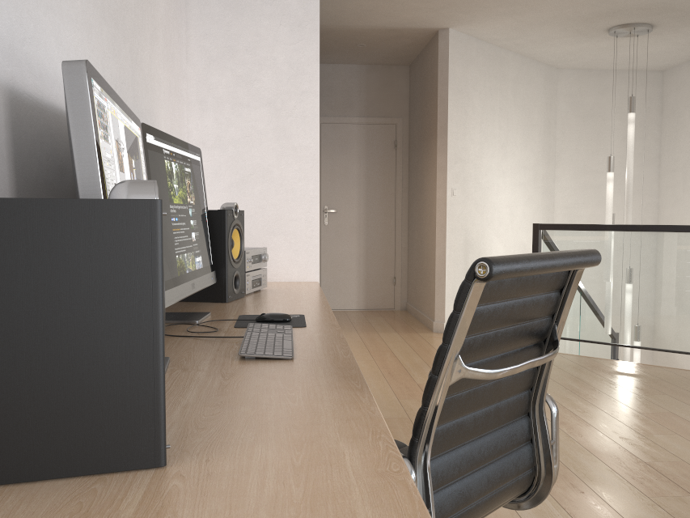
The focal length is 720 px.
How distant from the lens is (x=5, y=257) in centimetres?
80

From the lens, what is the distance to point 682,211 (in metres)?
7.72

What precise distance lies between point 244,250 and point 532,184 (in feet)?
18.2

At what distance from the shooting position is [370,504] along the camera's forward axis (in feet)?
2.51

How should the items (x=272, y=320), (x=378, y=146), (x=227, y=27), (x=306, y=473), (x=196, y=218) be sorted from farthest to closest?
(x=378, y=146) > (x=227, y=27) > (x=196, y=218) > (x=272, y=320) > (x=306, y=473)

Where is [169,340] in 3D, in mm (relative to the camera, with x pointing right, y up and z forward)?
(-433, -201, 1769)

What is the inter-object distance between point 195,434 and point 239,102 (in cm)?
248

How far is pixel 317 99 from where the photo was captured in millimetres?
3306

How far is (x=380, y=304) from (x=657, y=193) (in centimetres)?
342

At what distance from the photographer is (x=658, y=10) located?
18.8 feet

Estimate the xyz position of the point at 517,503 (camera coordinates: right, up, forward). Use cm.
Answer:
(39, -55, 161)

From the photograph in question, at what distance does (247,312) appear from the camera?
7.52 feet

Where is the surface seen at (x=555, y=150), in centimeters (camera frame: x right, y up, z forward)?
(236, 121, 807)

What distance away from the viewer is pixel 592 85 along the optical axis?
8.07 meters

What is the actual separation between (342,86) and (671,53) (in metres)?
3.38

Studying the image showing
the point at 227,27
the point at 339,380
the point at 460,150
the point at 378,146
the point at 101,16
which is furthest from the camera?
the point at 378,146

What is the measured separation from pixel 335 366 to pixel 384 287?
6.57m

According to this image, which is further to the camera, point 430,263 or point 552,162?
point 552,162

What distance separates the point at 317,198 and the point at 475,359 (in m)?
2.12

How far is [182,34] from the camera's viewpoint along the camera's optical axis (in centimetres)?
312

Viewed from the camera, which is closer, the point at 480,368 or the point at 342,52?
the point at 480,368

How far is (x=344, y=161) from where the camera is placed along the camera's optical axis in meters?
7.90

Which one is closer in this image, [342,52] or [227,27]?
[227,27]
